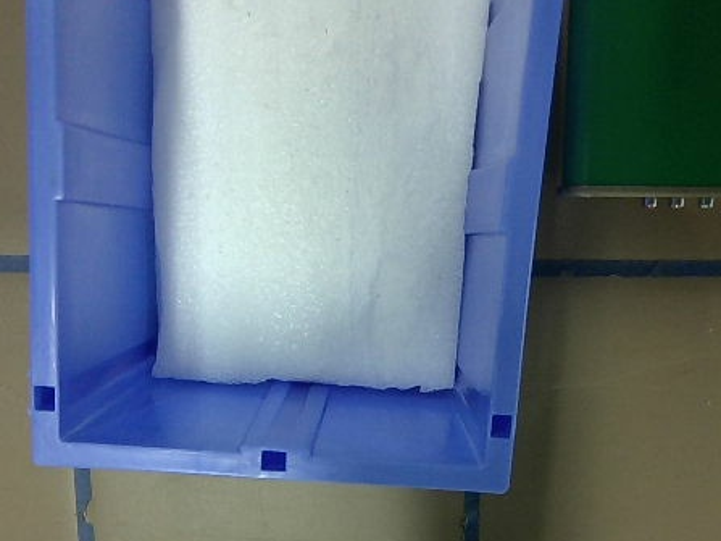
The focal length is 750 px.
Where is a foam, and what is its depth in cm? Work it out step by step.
Position in the image: (316, 104)
Edges: (154, 187), (465, 187)
Apparent span = 465 - 154 = 311 px
Physical span ≈ 16.0 cm
Distance from the camera = focal length × physical span / apparent span = 750 × 16.0 / 311 = 38.6 cm
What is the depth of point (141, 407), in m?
0.361
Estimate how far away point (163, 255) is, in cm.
39.2
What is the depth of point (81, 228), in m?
0.313
